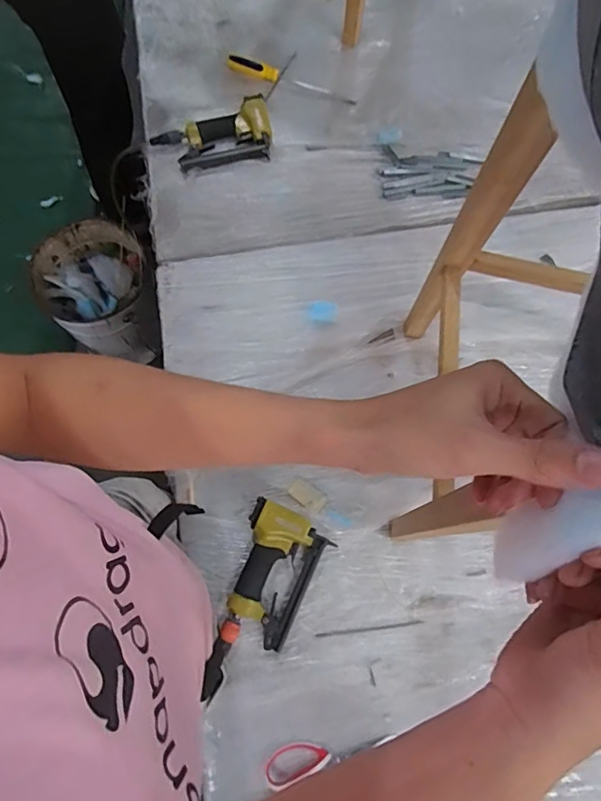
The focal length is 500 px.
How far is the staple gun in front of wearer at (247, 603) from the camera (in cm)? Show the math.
Opposite edges: (289, 508), (204, 705)
Real size ≈ 32.9 cm
Size in the image = sqrt((289 - 204)^2 + (705 - 508)^2) = 215 px
Distance from the camera = focal length * real size / size in the image = 500 * 32.9 / 215 = 76.5 cm
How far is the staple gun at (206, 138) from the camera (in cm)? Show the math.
Opposite edges: (150, 145), (269, 119)
Real size ≈ 24.1 cm
Size in the image = sqrt((269 - 150)^2 + (145 - 119)^2) = 122 px
Distance from the camera = focal length * real size / size in the image = 500 * 24.1 / 122 = 98.8 cm
